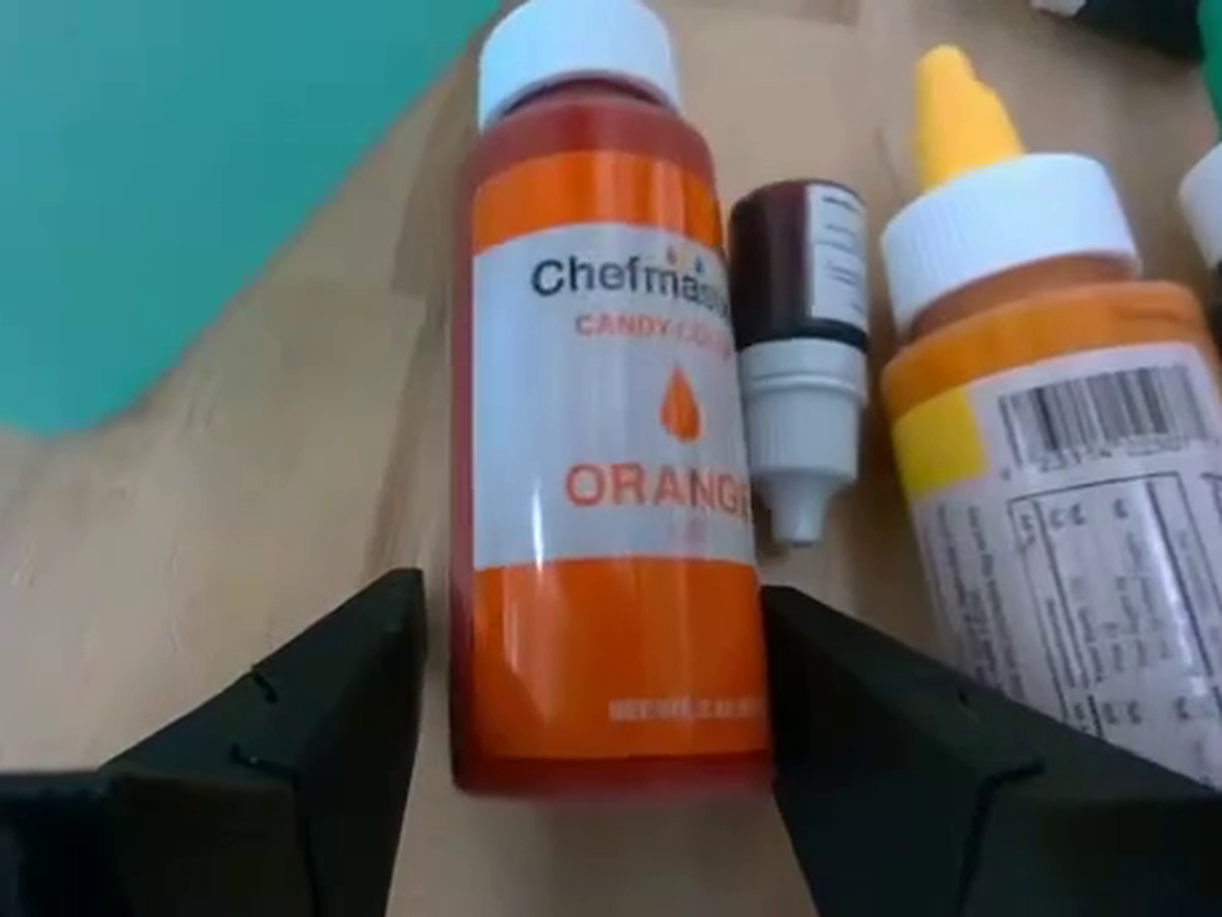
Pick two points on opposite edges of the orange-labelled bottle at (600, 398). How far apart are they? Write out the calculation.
True size ~ 3.4 cm
Edge pixels: (451, 398), (739, 398)
Size in pixels = 739 - 451 = 288 px
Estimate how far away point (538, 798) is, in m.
0.081
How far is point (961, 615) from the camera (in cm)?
9.4
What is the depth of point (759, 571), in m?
0.114
